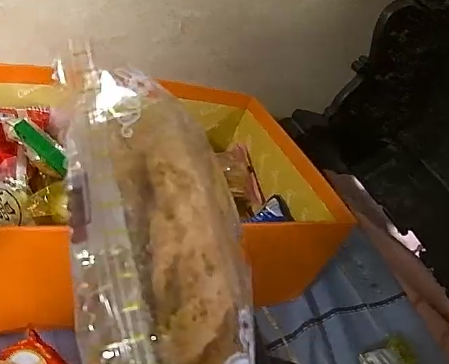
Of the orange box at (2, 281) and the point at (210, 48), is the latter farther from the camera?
Yes
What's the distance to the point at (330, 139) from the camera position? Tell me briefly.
22.1 inches, roughly.
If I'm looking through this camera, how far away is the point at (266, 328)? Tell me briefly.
15.2 inches, roughly.
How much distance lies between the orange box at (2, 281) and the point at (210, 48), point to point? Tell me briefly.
Straight line: 14.7 inches.
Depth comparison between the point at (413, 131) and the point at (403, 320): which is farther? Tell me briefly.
Looks like the point at (413, 131).
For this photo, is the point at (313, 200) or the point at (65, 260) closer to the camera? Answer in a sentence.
The point at (65, 260) is in front.
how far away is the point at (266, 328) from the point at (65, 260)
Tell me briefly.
Estimated: 8.3 inches.
